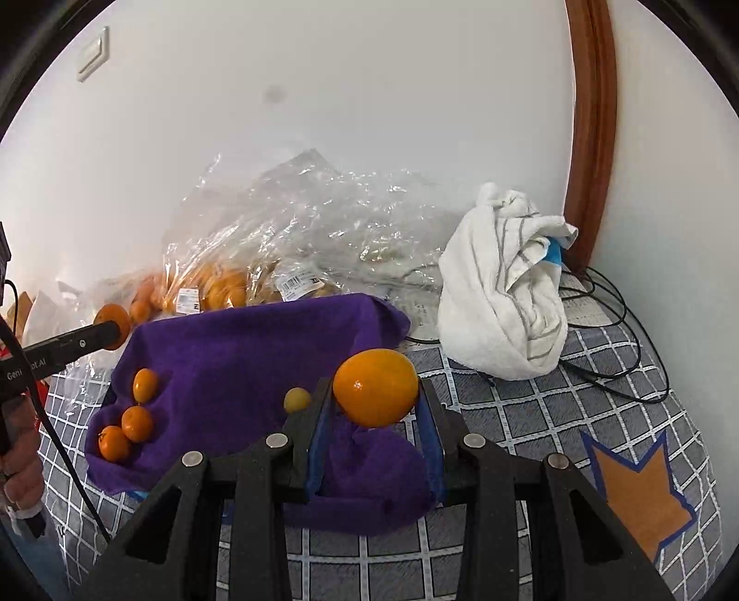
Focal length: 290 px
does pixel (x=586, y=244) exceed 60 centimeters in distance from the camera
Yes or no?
No.
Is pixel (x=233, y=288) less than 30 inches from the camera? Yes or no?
Yes.
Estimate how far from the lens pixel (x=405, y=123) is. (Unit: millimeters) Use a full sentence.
The depth of pixel (x=405, y=123) is 327 millimeters.
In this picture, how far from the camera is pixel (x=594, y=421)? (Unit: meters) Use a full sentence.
From where the picture was taken, pixel (x=594, y=421) is about 0.193 meters away.
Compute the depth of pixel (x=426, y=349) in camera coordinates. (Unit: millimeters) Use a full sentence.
Pixel (x=426, y=349) has a depth from the camera of 275 millimeters.
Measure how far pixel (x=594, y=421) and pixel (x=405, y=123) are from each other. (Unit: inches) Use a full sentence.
Between pixel (x=594, y=421) and pixel (x=405, y=123), the distance is 16.6 inches.
